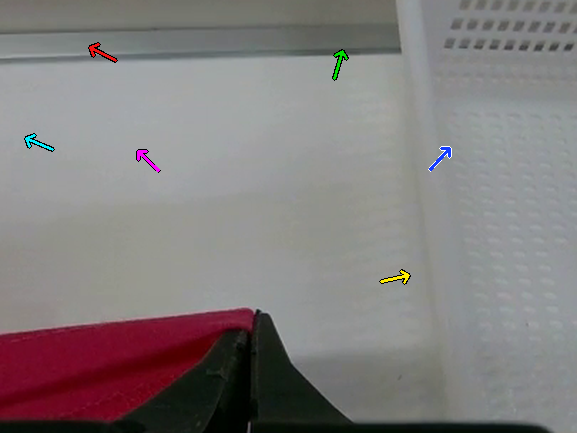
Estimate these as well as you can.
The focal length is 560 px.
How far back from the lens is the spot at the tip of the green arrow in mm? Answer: 428 millimeters
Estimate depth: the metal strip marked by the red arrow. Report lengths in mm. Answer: 397 millimeters
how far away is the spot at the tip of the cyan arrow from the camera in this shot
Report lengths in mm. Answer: 362 millimeters
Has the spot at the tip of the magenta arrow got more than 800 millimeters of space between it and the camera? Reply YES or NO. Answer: NO
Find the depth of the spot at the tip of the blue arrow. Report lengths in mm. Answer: 394 millimeters
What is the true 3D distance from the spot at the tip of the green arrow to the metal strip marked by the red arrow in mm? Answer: 182 millimeters
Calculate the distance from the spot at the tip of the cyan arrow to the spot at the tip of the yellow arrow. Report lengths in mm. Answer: 262 millimeters
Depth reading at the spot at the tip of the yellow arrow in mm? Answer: 356 millimeters
